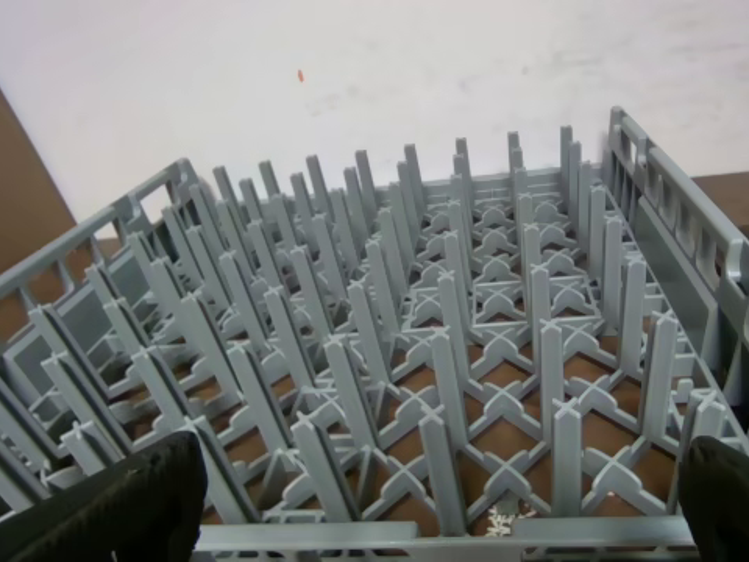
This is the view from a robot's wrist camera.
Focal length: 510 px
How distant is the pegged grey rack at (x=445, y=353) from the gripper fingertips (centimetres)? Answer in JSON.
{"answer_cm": 16.3}
